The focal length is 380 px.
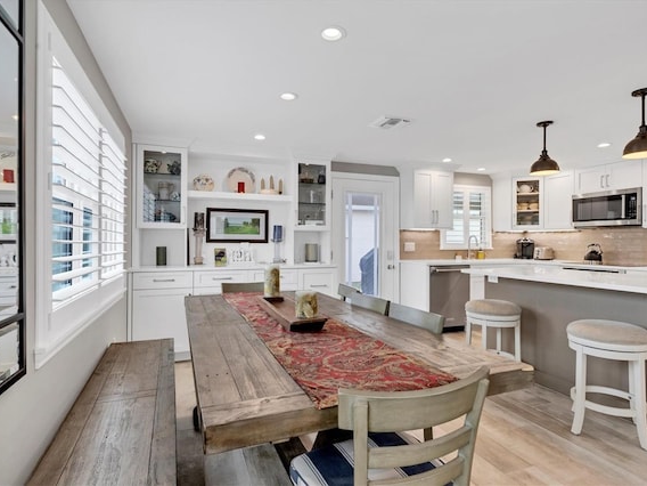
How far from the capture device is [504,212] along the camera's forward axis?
20.0 ft

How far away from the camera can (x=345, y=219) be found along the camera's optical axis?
5358 millimetres

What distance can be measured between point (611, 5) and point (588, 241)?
479cm

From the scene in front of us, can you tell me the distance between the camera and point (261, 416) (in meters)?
0.98

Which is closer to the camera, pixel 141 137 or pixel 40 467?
pixel 40 467

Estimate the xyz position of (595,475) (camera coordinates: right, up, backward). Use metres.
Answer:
(1.47, -1.25, -2.01)

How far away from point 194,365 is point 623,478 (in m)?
2.30

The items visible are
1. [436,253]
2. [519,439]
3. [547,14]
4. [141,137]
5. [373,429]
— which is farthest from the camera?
[436,253]

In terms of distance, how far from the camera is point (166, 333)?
4.06 m

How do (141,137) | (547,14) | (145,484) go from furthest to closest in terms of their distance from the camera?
(141,137)
(547,14)
(145,484)

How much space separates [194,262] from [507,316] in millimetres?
3455

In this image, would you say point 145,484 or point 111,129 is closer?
point 145,484

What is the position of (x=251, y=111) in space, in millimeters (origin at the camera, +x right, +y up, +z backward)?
(-623, 1135, -3274)

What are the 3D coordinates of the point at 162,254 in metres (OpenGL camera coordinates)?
(-1.85, -0.14, -4.37)

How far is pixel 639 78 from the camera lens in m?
2.50

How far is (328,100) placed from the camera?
3006 millimetres

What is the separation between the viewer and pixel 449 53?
87.2 inches

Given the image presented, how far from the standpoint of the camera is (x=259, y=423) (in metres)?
0.97

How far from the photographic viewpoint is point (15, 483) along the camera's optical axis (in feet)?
3.96

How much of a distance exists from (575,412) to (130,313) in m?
3.96

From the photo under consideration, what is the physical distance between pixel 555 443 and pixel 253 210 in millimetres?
3899

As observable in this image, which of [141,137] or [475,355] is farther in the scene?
[141,137]

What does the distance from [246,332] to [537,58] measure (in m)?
2.31
